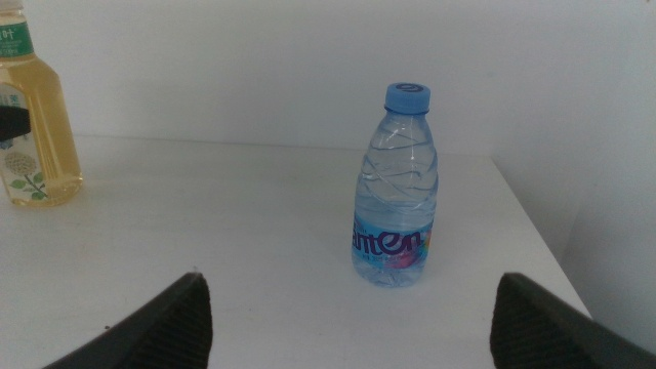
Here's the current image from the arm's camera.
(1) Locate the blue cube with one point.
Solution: not in the image
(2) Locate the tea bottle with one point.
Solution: (37, 133)
